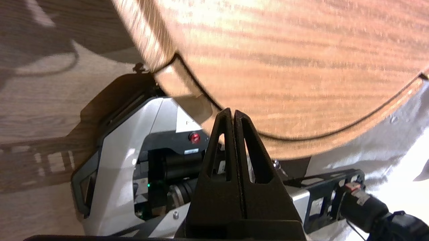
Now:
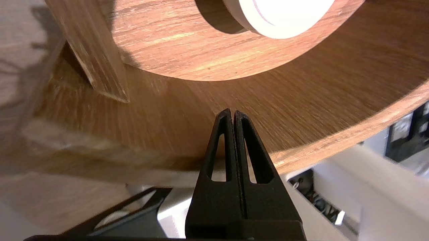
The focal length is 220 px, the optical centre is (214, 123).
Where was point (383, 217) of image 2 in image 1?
out of view
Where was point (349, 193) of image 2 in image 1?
out of view
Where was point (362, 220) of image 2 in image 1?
out of view
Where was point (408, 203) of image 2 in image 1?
out of view
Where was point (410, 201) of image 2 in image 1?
out of view
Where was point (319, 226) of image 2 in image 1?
out of view
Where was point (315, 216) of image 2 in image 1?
out of view
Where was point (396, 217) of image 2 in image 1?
out of view
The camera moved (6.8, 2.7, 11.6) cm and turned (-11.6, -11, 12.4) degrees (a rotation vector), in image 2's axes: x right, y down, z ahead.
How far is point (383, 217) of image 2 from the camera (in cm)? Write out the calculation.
Same point in image 1: out of view, so can't triangulate
Depth: about 21.0 cm
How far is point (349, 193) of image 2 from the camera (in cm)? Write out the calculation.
Same point in image 1: out of view, so can't triangulate
Depth: about 24.8 cm
